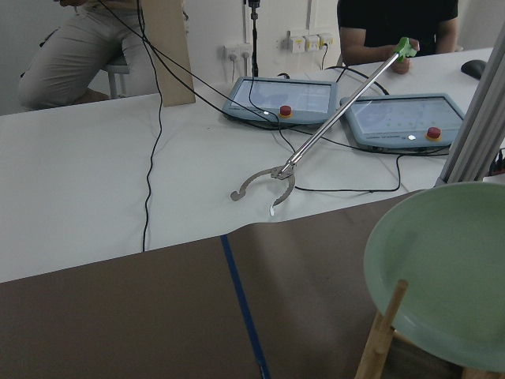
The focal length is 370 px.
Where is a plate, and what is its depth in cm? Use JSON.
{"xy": [439, 241], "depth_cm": 36.5}
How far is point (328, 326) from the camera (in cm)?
44.9
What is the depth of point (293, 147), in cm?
88.2
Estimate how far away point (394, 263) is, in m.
0.366
